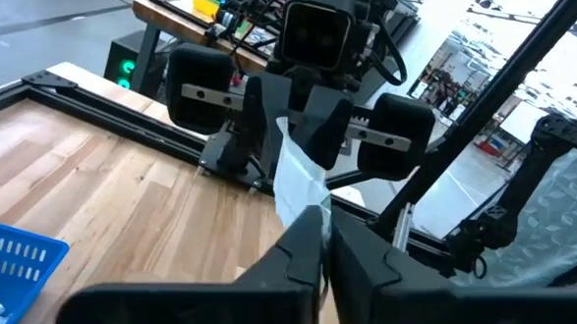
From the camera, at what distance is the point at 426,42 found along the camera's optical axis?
4.11 m

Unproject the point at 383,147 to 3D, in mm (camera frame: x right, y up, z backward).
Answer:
(73, 11, -244)

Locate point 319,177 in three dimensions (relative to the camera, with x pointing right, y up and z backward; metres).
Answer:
(0.011, -0.005, -0.114)

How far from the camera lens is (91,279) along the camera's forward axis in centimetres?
35.0

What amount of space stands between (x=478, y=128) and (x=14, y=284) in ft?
2.38

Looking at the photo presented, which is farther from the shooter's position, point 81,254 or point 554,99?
point 554,99

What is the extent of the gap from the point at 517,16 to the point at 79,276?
494.8cm

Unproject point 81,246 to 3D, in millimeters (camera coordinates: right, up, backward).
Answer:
(-246, -101, -375)

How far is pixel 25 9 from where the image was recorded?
8.864ft

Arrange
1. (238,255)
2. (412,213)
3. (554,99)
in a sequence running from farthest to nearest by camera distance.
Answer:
(554,99) → (412,213) → (238,255)

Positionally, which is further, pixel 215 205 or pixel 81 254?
pixel 215 205

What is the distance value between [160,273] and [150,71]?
1.76 metres

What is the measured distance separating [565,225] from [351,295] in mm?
2450

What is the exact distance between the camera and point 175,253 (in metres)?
0.43

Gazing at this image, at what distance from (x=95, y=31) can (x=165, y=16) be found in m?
1.99

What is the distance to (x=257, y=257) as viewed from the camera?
0.49 metres

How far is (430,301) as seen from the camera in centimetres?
4.0

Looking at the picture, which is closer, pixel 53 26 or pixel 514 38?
pixel 53 26

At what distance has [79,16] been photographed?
10.196 feet

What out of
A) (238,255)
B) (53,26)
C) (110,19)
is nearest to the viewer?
(238,255)

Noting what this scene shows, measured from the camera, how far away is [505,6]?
3827 mm

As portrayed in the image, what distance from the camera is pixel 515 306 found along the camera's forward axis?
1.34 inches

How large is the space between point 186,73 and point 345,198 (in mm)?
590
